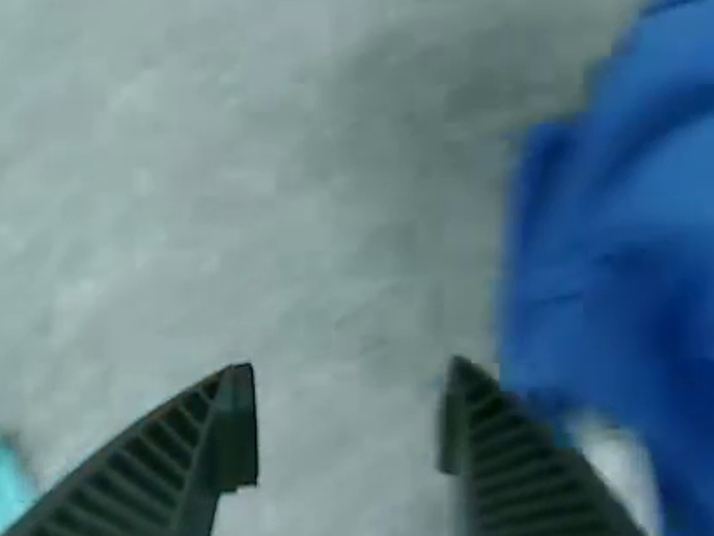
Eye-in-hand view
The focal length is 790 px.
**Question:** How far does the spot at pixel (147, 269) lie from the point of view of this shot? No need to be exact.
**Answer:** 0.23 m.

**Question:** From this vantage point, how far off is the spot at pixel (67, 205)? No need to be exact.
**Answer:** 0.23 m.

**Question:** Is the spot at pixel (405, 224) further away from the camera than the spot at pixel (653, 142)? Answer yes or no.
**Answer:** Yes.

